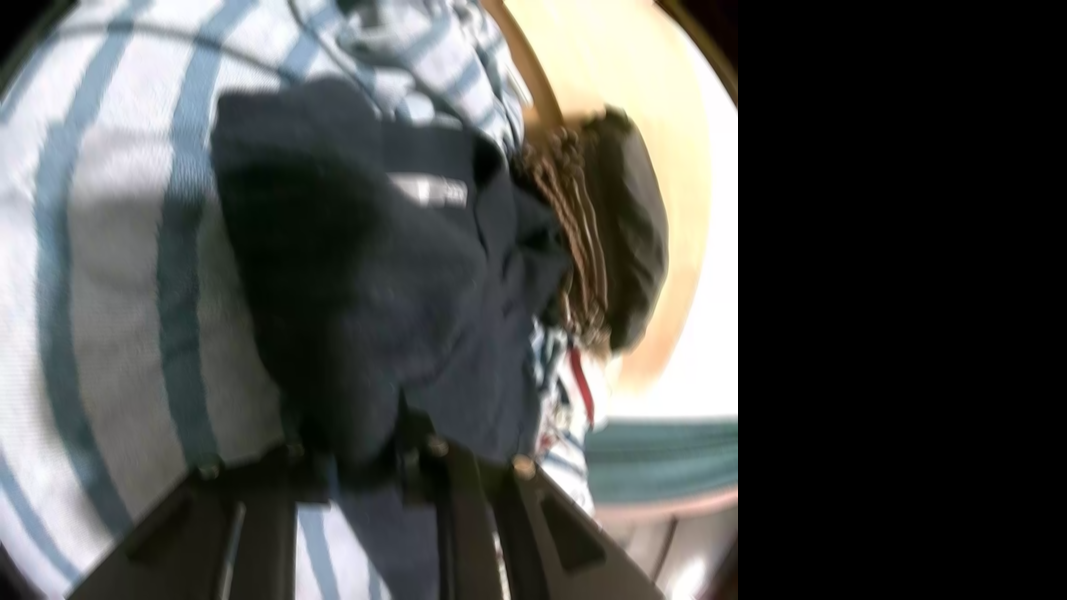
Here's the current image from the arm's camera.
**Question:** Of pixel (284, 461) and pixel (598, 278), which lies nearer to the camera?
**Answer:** pixel (284, 461)

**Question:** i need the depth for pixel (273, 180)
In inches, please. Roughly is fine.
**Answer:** 3 in

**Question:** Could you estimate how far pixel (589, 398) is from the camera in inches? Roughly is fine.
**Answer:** 22 in

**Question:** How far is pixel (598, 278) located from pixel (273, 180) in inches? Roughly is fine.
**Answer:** 14 in

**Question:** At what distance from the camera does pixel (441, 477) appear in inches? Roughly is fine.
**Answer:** 3 in

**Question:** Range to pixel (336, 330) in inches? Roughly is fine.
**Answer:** 4 in

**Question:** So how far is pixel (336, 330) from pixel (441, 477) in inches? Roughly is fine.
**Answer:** 2 in

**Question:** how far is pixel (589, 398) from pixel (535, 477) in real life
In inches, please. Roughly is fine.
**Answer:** 30 in

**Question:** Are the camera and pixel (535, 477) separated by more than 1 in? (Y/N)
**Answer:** Y

